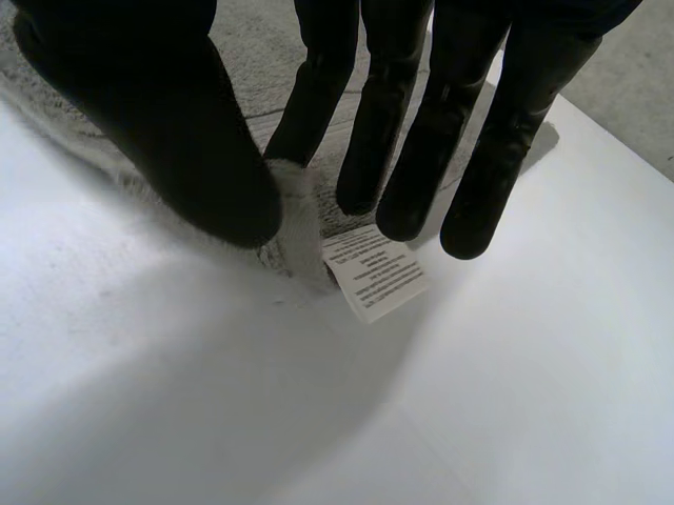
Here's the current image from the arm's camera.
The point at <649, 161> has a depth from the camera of 512 millimeters.
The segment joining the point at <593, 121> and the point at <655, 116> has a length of 64 millimeters.
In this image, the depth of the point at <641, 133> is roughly 509 millimeters.
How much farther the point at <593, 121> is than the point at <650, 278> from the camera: 133 millimeters.
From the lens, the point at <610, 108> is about 522 millimeters away.
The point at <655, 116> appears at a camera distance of 496 millimeters.
